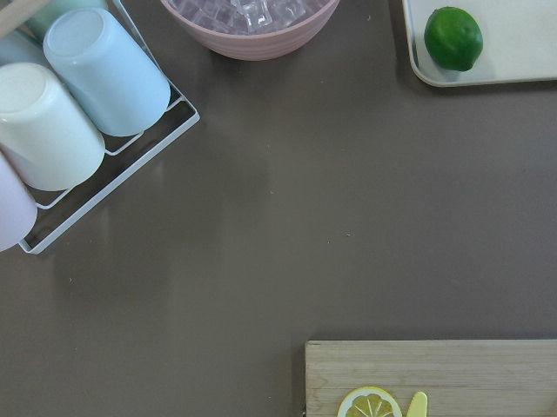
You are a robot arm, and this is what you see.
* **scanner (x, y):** not in frame
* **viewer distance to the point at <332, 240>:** 41 centimeters
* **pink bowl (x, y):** <247, 22>
